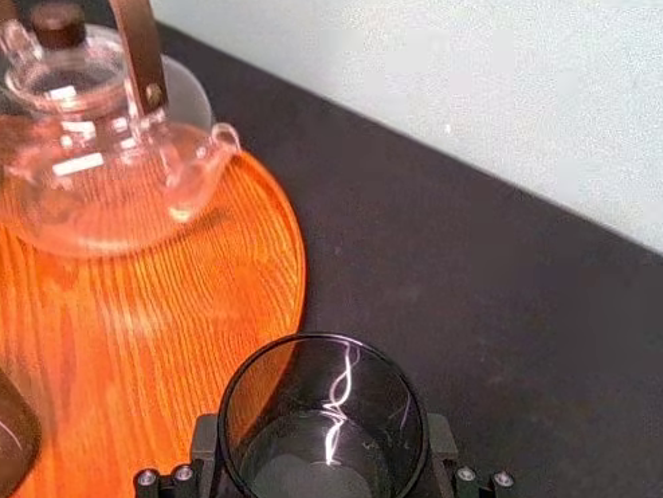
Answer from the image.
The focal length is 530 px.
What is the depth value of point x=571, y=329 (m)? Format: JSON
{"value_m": 0.291}
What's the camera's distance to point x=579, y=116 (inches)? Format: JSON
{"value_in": 13.0}
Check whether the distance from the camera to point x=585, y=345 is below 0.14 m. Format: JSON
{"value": false}
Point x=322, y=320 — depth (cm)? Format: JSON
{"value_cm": 28.7}
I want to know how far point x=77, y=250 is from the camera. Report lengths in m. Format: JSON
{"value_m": 0.290}
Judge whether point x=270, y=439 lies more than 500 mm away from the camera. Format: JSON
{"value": false}
